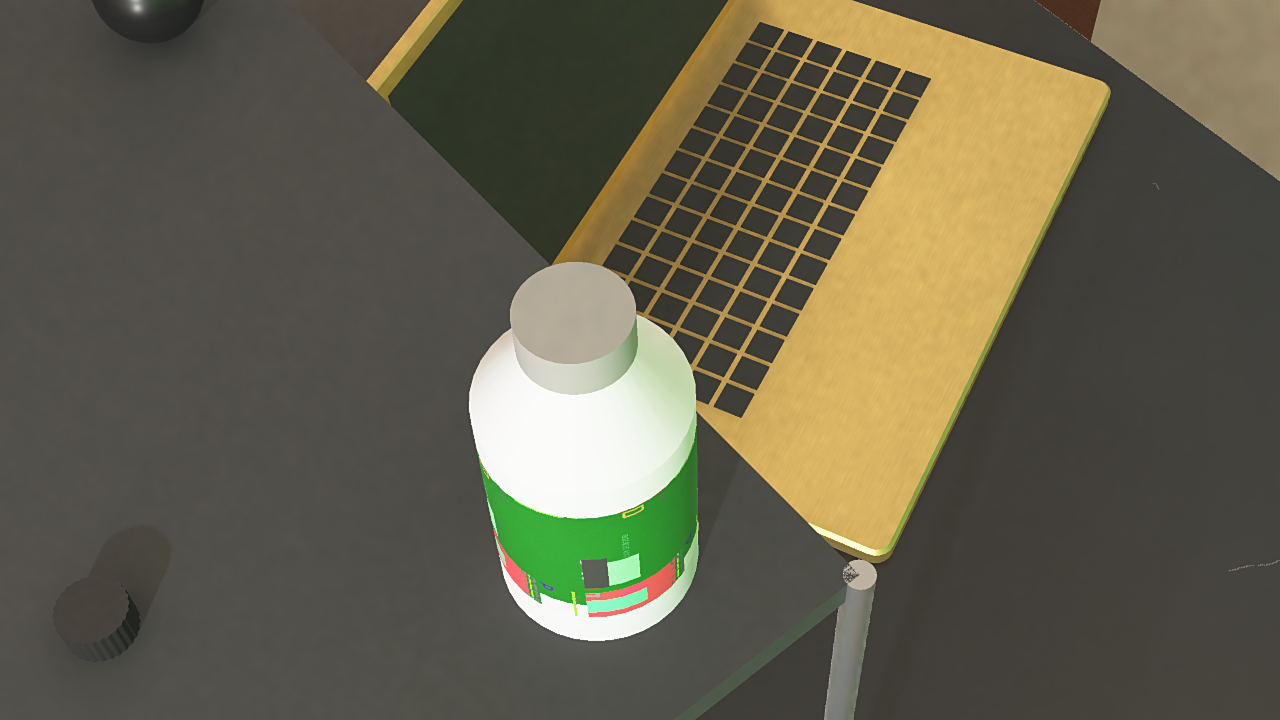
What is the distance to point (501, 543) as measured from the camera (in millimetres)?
479

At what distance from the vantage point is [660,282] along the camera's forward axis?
956mm

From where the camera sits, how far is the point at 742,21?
1.068 meters

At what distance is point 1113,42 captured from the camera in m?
1.658

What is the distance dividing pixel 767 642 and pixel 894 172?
0.546m

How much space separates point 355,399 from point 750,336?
0.417 m

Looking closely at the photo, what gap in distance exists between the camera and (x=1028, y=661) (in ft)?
2.746

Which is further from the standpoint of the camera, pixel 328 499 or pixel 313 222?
pixel 313 222

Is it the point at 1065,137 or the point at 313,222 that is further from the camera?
the point at 1065,137

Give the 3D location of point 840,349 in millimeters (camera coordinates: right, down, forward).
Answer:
(106, -6, 928)

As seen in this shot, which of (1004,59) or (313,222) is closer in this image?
(313,222)

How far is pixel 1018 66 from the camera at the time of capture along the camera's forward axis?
103.9 cm

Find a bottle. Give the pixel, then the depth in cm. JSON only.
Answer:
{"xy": [588, 456], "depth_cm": 42.5}

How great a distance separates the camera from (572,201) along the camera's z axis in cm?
95.7

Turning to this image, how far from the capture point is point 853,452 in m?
0.892

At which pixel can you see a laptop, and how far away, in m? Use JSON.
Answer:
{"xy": [771, 205], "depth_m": 0.984}

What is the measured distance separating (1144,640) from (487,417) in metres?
0.507

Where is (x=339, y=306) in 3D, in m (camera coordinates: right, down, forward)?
(-0.097, -0.017, 0.567)

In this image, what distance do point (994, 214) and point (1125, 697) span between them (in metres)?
0.285
